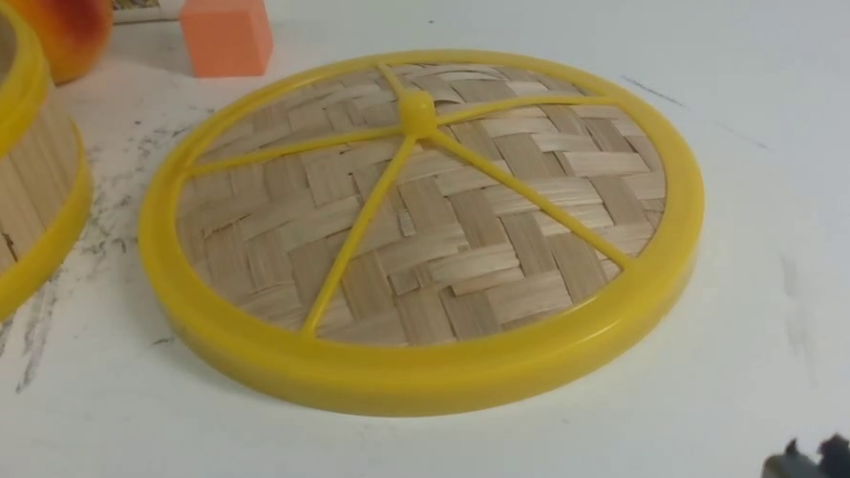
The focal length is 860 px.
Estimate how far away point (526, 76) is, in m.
0.398
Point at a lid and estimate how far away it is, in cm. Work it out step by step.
Location: (422, 220)
Edge pixels: (144, 257), (702, 208)
Apparent size = sqrt((702 - 144)^2 + (257 - 208)^2) = 560 px
Real size: about 21.3 cm
Distance = focal length * real size / apparent size = 860 * 21.3 / 560 = 32.7 cm
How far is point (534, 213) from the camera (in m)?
0.321
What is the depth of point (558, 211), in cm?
32.2
